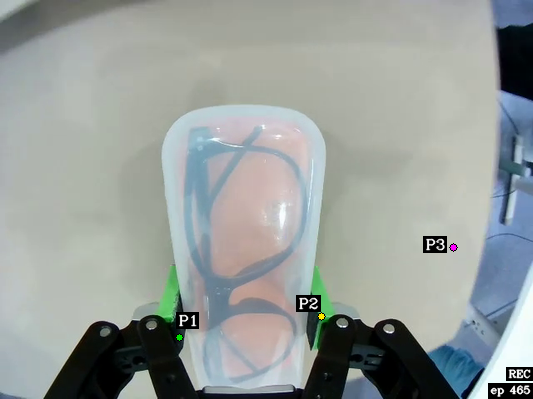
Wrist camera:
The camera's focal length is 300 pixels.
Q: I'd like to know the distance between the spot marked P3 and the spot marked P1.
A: About 223mm.
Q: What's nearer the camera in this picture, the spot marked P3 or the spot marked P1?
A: The spot marked P1.
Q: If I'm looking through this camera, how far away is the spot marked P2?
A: About 106mm.
